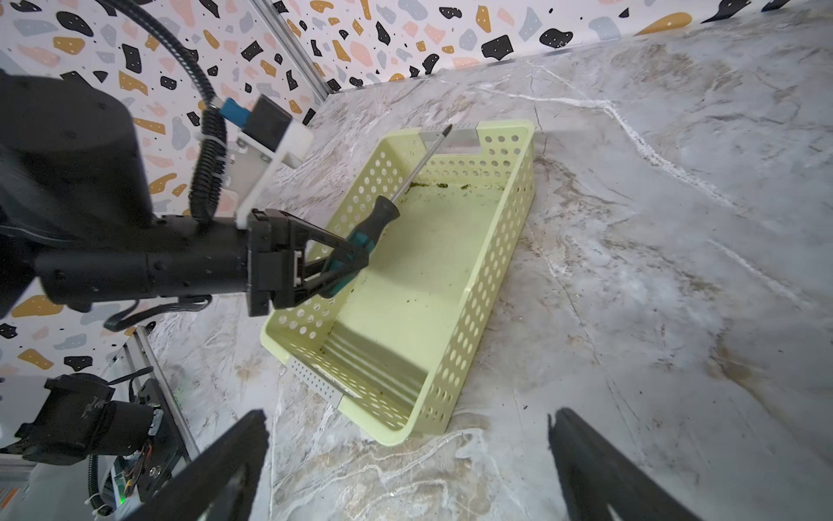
What distance along the pointing axis separates the jaws from the screwdriver?
197 millimetres.
Is the screwdriver rightward of where the gripper currently is? Reply YES or NO.
NO.
